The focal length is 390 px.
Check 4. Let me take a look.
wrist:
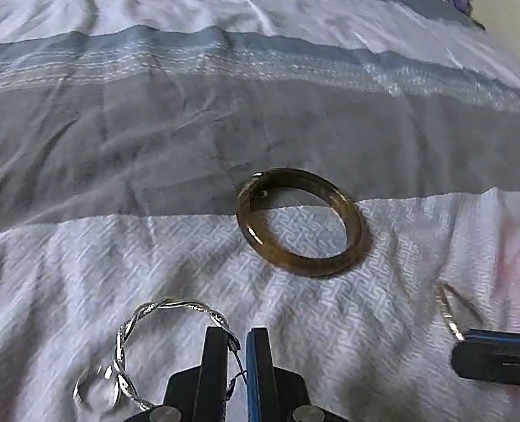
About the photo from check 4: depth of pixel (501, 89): 534 millimeters.
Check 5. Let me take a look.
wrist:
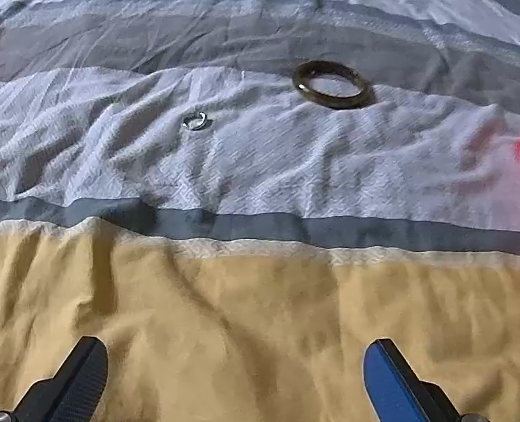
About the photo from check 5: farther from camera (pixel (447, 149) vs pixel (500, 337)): Pixel (447, 149).
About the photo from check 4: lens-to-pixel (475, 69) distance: 560 millimeters.
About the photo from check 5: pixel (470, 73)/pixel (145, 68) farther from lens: Pixel (470, 73).
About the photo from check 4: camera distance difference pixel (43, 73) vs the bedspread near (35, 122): 46 millimeters.
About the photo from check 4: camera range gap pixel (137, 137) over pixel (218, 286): 63 millimeters.
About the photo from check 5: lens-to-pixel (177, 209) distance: 253 millimeters.
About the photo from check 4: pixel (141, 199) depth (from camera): 213 millimeters.
